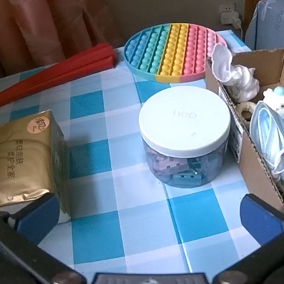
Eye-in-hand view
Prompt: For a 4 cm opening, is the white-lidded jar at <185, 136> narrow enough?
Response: no

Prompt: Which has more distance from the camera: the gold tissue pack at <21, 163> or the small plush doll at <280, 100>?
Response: the small plush doll

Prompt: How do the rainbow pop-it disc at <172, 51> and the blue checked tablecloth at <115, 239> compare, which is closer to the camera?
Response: the blue checked tablecloth

